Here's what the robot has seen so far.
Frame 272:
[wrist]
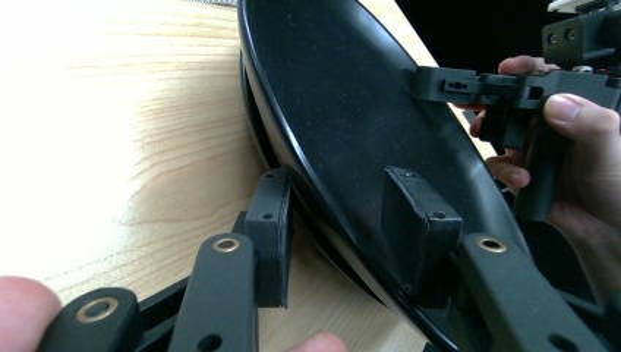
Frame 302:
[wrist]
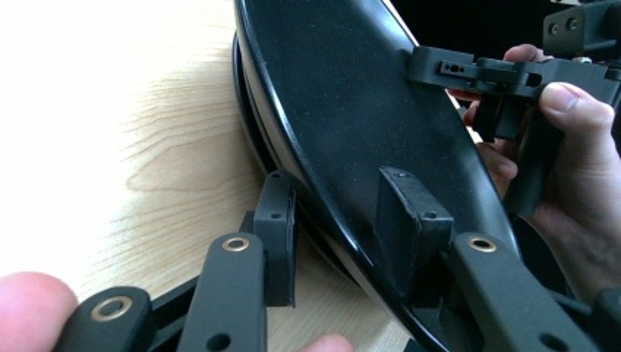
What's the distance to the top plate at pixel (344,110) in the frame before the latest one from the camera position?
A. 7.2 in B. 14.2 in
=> A.
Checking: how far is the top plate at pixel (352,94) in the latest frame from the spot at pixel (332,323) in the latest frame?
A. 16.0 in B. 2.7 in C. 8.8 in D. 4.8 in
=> D.
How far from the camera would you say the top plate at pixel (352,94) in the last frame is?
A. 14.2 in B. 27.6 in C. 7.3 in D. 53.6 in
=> C.
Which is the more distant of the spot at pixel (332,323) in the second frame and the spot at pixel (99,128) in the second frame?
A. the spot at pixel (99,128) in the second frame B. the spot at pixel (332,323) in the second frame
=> B.
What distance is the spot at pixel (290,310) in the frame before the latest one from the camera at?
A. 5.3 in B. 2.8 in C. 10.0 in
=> A.
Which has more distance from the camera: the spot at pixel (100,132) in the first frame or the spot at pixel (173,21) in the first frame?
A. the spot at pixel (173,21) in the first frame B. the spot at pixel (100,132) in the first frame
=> A.
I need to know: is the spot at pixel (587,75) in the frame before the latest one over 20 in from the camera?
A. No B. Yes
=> A.
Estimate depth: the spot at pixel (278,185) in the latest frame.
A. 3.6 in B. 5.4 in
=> A.
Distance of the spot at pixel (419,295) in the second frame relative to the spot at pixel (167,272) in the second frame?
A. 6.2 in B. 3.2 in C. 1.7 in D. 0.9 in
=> B.
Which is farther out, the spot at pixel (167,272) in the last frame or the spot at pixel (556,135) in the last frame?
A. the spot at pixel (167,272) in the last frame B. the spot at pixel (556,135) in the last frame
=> B.
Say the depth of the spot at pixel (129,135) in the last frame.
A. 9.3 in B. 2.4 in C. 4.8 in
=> C.
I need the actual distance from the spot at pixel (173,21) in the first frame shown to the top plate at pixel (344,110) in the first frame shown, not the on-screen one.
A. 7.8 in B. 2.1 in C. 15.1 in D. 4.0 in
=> D.
